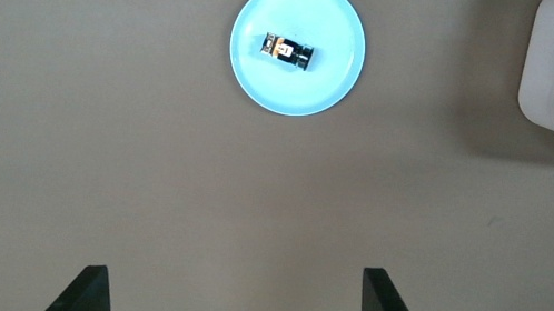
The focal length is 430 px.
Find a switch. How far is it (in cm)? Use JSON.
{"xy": [288, 50], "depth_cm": 57.0}
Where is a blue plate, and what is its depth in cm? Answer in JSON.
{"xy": [326, 86], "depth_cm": 61.3}
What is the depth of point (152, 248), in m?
0.671
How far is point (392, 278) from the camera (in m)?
0.671
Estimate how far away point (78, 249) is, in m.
0.674
